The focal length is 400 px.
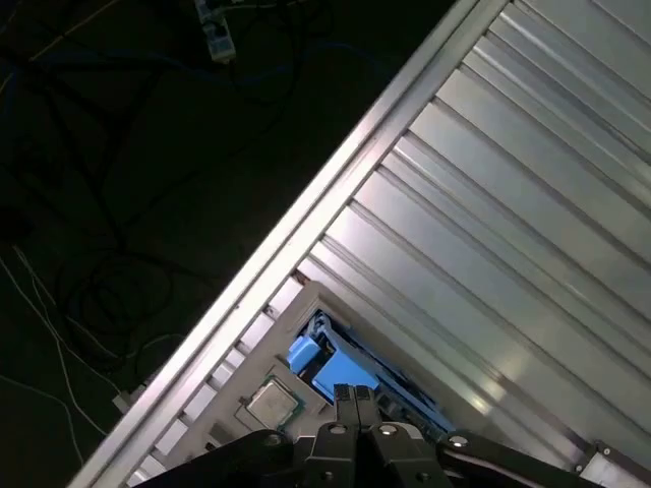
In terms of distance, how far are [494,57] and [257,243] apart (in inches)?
36.00

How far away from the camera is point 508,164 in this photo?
0.36m

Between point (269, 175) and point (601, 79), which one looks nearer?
point (601, 79)

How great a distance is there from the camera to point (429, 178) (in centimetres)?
36.0

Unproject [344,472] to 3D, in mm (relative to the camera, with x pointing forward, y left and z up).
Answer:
(87, -4, -48)

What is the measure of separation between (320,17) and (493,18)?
998 millimetres

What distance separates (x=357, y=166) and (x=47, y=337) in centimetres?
124.1

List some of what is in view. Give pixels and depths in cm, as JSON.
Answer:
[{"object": "square chip", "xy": [273, 401], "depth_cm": 33.0}, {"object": "ribbed table", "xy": [528, 204], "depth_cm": 35.8}]

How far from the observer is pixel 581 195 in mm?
359

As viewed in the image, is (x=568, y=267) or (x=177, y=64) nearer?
(x=568, y=267)

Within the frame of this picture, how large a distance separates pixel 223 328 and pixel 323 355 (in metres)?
0.18

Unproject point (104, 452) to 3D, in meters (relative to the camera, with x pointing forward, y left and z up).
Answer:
(0.347, 0.193, -0.178)

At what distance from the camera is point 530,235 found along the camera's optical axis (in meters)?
0.36

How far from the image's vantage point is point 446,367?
1.160 feet

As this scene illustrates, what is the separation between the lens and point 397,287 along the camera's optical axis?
35.5 cm

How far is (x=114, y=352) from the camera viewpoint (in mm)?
1185

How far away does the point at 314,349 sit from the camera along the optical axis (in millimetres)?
191
